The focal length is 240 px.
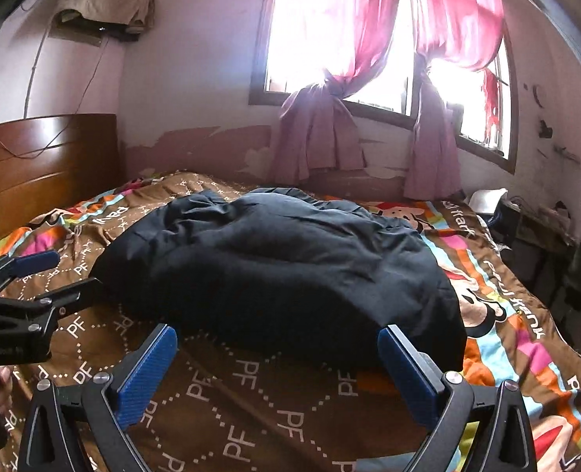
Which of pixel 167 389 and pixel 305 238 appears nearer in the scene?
pixel 167 389

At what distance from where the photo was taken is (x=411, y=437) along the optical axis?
14.6 cm

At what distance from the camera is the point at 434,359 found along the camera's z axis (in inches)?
7.52

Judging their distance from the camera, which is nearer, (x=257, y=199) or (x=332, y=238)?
(x=332, y=238)

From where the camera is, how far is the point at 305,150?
1088 mm

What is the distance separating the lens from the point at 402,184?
1189mm

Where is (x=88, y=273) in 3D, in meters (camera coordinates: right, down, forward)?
(-0.353, 0.059, 0.308)

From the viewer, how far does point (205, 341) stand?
0.779ft

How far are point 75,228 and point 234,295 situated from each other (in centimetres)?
64.4

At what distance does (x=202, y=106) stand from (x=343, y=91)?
75.6 cm

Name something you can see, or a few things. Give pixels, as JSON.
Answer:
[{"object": "wooden headboard", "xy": [42, 157]}]

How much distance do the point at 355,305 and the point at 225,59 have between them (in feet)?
4.529

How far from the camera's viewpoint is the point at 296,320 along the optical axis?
0.713 feet

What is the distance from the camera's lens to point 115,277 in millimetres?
267

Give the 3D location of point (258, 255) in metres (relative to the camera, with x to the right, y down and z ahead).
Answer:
(-0.033, 0.020, 0.252)

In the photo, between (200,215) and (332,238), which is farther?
(200,215)

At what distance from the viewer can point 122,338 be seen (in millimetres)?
237

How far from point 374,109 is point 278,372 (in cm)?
128.2
